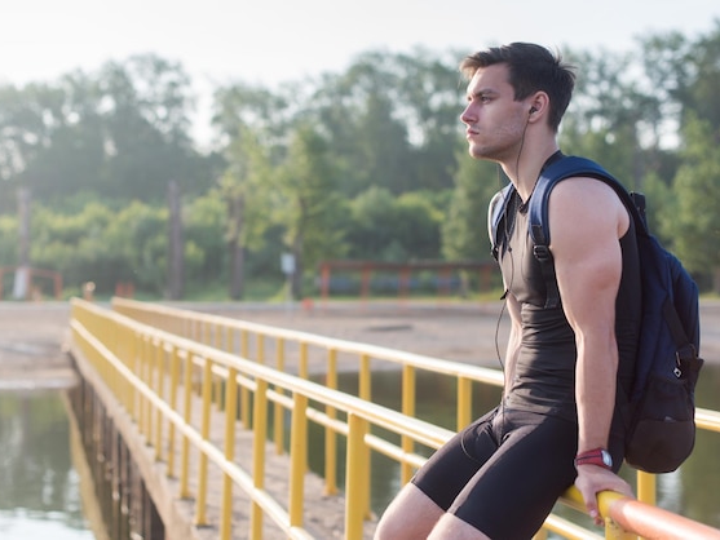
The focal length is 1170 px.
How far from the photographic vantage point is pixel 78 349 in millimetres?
20233

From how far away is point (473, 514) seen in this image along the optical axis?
2237 millimetres

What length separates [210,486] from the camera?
285 inches

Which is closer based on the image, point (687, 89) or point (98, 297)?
point (98, 297)

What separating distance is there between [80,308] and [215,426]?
12.2 meters

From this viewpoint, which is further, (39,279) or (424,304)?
(39,279)

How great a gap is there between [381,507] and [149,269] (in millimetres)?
44180

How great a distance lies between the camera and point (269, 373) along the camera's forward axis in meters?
4.51

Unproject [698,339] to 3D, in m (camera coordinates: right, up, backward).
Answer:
(0.68, -0.14, -2.34)

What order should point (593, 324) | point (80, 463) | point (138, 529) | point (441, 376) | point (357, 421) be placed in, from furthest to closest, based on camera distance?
point (441, 376), point (80, 463), point (138, 529), point (357, 421), point (593, 324)

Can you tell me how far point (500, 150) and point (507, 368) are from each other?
1.79ft

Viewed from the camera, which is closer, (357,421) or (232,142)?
(357,421)

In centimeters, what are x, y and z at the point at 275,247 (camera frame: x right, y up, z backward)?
(-398, 107, -5543)

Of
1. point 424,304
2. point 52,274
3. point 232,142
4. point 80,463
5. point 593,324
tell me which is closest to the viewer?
point 593,324

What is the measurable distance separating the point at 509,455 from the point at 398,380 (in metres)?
17.1

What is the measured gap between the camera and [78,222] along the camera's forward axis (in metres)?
57.2

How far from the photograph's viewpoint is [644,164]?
7296 centimetres

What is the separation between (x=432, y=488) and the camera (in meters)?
2.55

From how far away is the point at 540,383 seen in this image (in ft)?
7.68

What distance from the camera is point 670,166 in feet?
235

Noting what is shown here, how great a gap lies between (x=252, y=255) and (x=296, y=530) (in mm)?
51200

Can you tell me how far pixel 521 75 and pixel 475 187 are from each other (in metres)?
46.3

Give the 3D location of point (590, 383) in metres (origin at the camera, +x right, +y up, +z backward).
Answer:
(0.43, -0.21, -2.18)
